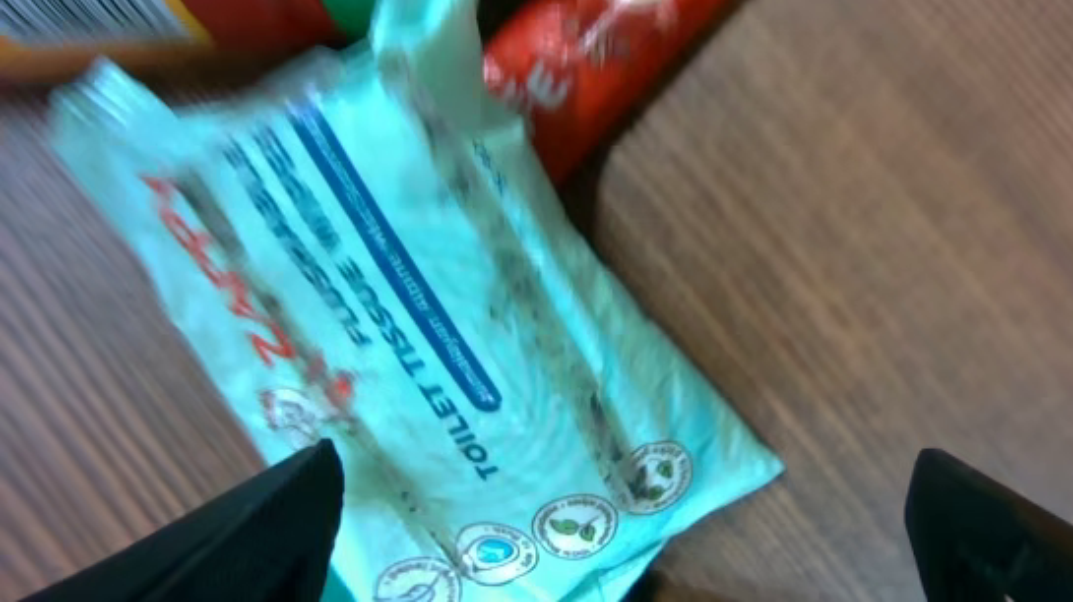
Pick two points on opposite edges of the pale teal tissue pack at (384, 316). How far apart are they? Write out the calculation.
Real span ≈ 6.0 cm
Endpoints: (230, 406), (564, 213)
Apparent span = √((564 − 230)² + (406 − 213)²) = 386 px
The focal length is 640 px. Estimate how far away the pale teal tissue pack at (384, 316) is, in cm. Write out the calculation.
Depth = focal length × real span / apparent span = 640 × 6.0 / 386 = 9.9 cm
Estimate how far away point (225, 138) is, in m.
0.083
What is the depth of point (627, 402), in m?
0.102
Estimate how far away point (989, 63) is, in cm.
12.0
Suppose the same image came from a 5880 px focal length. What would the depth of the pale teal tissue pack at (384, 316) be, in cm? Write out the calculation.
Depth = focal length × real span / apparent span = 5880 × 6.0 / 386 = 91.4 cm
